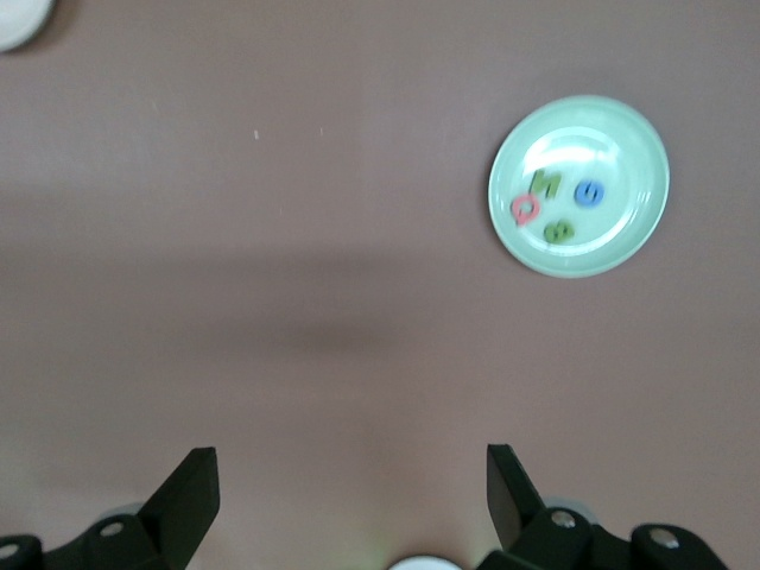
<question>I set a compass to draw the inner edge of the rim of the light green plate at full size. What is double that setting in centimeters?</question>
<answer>19 centimeters.</answer>
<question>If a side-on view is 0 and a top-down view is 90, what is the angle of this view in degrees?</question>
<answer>76°.</answer>
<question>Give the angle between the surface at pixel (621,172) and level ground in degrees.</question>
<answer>3°.</answer>
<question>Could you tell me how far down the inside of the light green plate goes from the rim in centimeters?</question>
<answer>2 centimeters.</answer>
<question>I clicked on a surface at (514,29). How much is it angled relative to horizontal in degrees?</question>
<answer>0°.</answer>
